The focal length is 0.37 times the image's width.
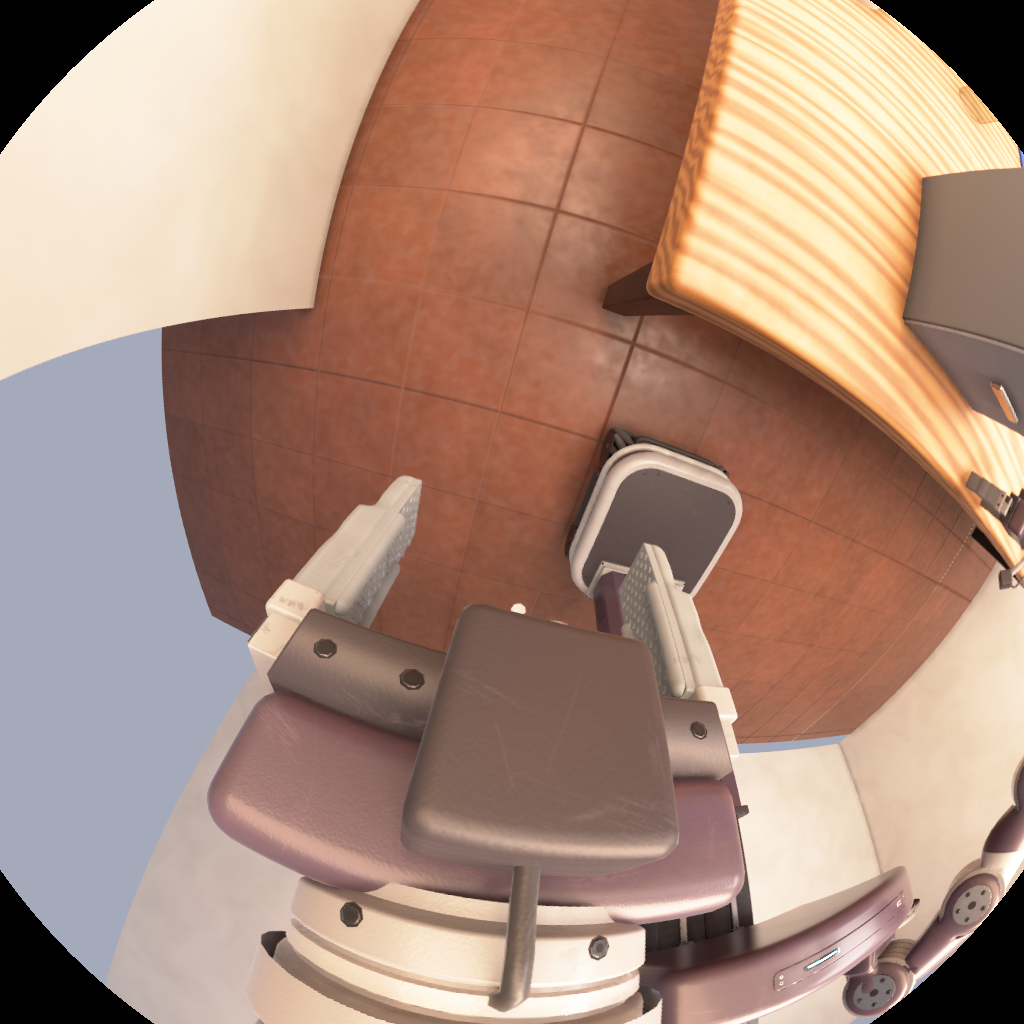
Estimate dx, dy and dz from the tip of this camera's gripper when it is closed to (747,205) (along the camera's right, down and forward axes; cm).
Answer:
(20.2, -28.2, 4.9)

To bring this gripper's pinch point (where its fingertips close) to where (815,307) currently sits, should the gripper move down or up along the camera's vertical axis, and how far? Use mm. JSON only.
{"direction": "up", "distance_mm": 207}

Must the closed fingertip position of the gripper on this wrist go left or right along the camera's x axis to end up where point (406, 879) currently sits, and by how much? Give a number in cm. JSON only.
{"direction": "left", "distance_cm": 2.0}

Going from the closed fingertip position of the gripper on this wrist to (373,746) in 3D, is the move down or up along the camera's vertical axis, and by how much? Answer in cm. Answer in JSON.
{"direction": "down", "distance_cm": 2.6}

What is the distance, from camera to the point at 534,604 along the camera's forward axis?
1.392 metres

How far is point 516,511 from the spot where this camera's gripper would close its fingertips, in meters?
1.047

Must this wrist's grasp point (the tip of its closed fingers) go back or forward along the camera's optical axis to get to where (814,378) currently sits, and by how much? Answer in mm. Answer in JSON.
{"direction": "forward", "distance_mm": 171}

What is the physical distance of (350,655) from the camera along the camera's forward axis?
0.207 feet

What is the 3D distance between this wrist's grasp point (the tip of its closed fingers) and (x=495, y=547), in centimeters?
113.0

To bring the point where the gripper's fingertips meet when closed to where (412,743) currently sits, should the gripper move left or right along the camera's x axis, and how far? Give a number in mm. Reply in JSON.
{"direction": "left", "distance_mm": 23}

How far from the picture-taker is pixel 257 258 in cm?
60.2

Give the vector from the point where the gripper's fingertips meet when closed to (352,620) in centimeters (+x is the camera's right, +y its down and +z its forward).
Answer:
(-5.3, 2.1, -5.6)

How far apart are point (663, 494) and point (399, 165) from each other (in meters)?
1.162

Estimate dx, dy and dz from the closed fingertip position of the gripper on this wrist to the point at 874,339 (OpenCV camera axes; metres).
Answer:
(0.379, -0.195, 0.078)

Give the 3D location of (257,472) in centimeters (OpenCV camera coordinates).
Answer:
(-99.0, -15.4, 122.9)

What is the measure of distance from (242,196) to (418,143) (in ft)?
1.708

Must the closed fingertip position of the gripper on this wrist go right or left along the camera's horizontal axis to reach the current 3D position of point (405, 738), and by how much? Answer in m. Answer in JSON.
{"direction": "left", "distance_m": 0.024}

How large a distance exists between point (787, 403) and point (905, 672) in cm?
279.1

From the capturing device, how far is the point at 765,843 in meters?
1.354

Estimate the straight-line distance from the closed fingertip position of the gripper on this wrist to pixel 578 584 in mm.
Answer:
901
